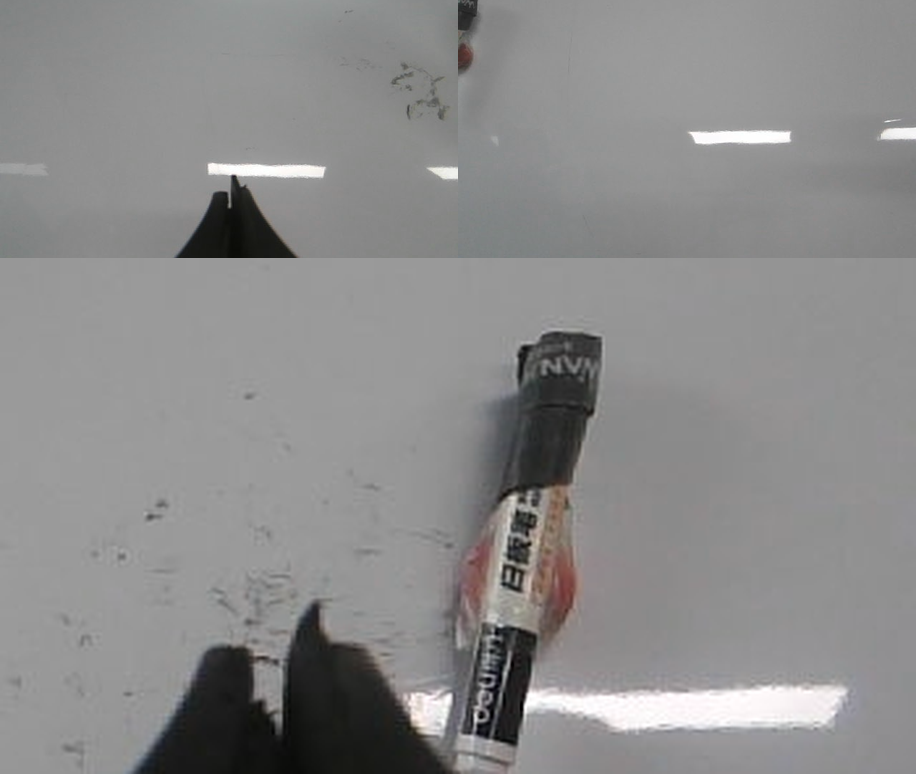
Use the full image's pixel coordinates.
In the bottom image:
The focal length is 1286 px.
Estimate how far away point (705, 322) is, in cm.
36.1
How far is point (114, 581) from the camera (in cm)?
34.7
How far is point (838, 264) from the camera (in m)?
0.36
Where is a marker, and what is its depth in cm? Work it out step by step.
Position in the image: (527, 573)
Endpoints: (467, 555), (574, 567)
Span in pixels = sqrt((574 - 467)**2 + (567 - 555)**2) = 108 px
Real span ~ 2.7 cm
Distance = focal length * real span / span in pixels = 1286 * 2.7 / 108 = 32.2 cm
